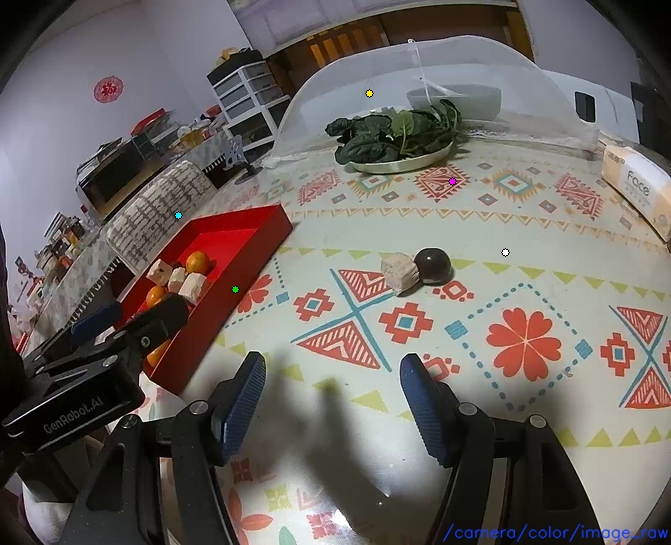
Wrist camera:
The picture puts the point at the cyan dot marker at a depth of 0.70m.
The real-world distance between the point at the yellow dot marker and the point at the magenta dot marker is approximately 0.35m.
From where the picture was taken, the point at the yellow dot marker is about 0.44m away.
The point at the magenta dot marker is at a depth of 0.27m.
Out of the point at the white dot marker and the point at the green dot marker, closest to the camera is the point at the white dot marker.
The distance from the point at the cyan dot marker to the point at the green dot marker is 0.64m.
